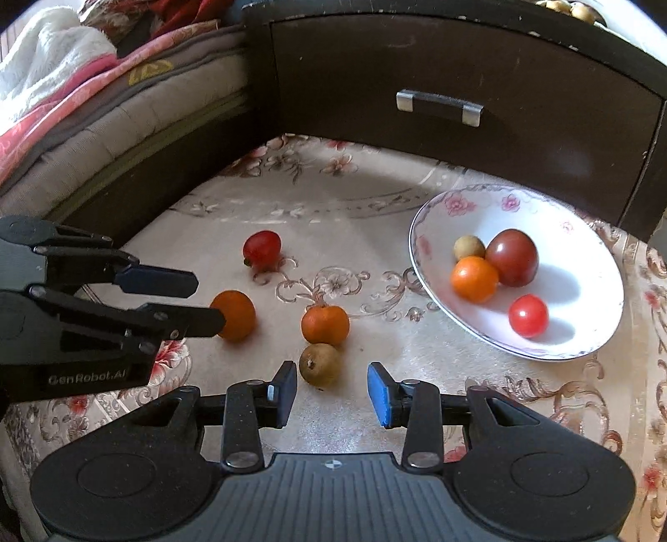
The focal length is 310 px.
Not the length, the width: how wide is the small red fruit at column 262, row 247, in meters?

0.032 m

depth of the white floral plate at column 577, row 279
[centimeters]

20.3 cm

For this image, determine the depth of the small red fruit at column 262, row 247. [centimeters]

24.8 cm

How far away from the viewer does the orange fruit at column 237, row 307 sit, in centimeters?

20.7 cm

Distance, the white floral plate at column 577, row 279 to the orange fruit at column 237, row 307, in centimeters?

27.6 cm

